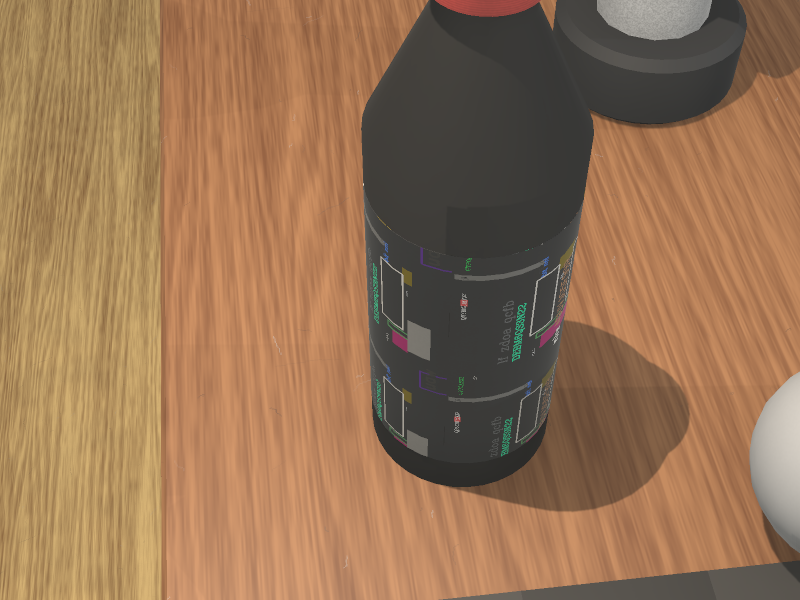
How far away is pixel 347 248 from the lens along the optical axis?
456mm

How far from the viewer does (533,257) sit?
30.4 cm

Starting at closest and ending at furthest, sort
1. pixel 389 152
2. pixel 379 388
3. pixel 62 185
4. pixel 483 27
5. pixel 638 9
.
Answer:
pixel 483 27 < pixel 389 152 < pixel 379 388 < pixel 638 9 < pixel 62 185

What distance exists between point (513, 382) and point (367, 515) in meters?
0.07

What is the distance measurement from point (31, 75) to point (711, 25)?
166.7cm

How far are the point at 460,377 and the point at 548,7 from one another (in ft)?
0.92

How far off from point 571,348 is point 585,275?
3.7 cm

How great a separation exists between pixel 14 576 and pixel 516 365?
1.16 meters

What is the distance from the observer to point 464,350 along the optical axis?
32.8cm

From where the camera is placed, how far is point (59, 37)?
202.0 centimetres

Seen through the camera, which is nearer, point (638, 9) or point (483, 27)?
point (483, 27)

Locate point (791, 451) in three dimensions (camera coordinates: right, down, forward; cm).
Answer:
(11.3, 4.4, 33.2)

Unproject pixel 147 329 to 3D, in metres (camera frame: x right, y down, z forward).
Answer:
(-0.350, 0.041, 1.591)

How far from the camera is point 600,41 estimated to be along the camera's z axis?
1.590 ft

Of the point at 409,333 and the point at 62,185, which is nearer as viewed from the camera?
the point at 409,333

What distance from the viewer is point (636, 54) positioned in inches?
18.86

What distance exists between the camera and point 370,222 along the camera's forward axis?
1.038 ft

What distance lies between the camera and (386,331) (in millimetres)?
341

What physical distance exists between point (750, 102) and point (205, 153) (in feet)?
0.79

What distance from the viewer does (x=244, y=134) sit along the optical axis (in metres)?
0.50

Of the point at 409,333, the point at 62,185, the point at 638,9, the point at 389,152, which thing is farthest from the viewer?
the point at 62,185

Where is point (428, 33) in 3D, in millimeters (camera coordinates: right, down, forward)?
(7, -64, 274)
